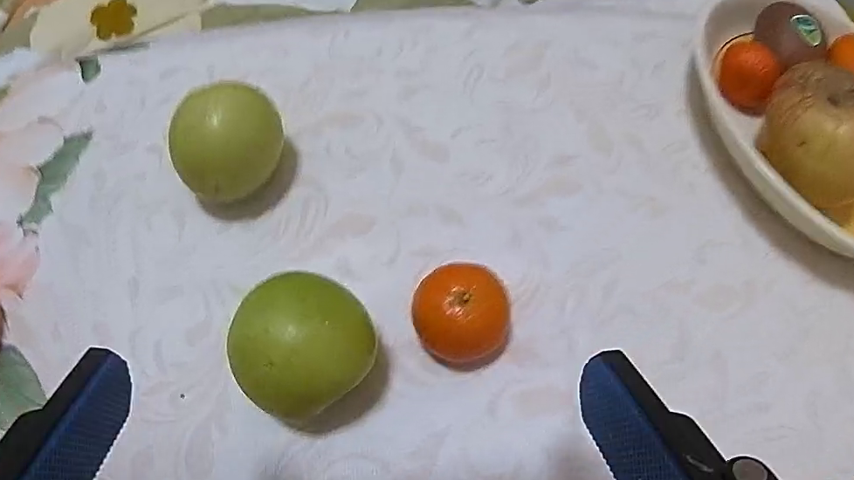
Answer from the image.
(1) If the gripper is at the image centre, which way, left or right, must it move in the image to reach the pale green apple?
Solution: left
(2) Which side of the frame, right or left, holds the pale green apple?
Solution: left
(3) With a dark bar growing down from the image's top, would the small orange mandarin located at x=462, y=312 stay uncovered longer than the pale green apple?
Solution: yes
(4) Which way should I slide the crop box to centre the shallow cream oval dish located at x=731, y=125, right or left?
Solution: right
